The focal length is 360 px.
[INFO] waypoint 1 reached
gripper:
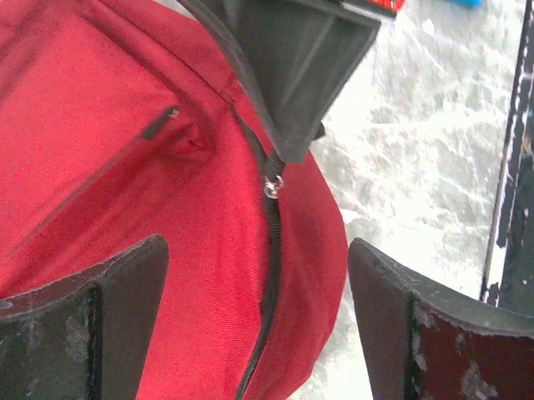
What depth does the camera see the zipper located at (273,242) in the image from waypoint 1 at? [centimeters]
20.1
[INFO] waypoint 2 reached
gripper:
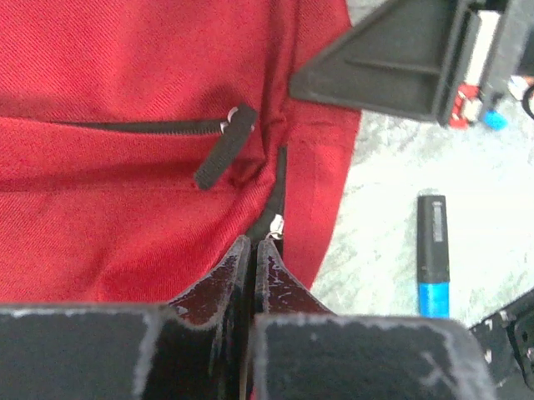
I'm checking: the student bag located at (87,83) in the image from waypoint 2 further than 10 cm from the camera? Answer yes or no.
yes
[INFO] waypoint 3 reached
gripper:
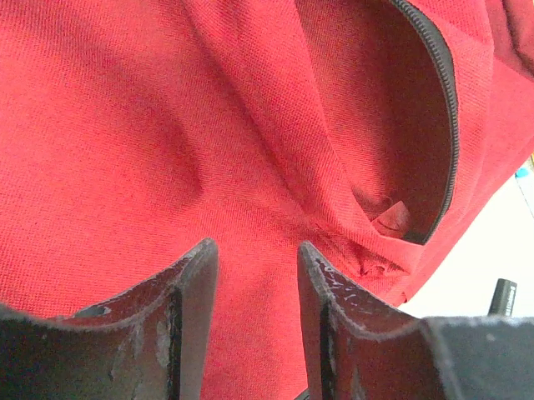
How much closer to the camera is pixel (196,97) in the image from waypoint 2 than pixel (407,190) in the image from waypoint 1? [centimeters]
6.1
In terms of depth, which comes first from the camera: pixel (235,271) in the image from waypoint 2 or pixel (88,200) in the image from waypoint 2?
pixel (235,271) in the image from waypoint 2
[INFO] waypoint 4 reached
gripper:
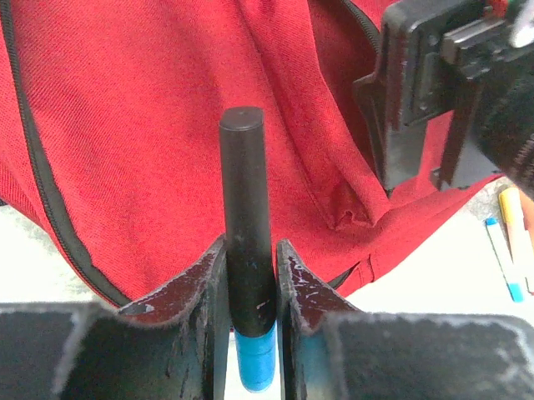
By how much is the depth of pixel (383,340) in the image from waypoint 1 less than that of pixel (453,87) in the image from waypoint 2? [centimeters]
5.8
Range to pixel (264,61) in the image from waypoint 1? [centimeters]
14.9
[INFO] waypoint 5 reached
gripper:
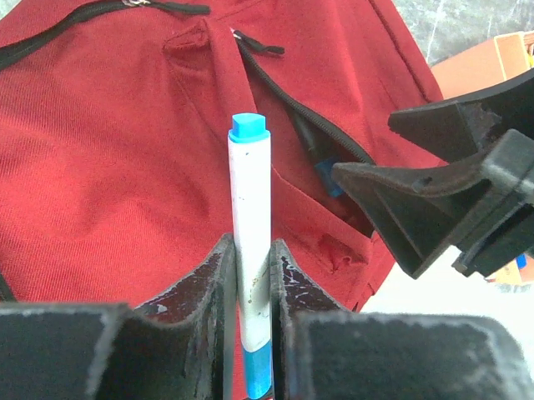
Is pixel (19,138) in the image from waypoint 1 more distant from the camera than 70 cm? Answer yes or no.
no
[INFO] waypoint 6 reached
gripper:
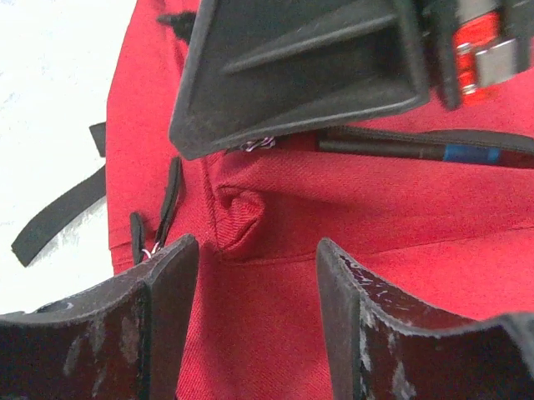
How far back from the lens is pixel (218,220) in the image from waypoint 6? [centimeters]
18.0
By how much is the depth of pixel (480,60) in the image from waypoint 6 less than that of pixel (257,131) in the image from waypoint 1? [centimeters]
17.3
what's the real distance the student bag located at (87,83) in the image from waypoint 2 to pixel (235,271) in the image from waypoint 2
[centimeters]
17.0
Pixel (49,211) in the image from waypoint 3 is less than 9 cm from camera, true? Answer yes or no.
no
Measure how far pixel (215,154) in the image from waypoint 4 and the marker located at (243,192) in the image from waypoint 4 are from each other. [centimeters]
14.3
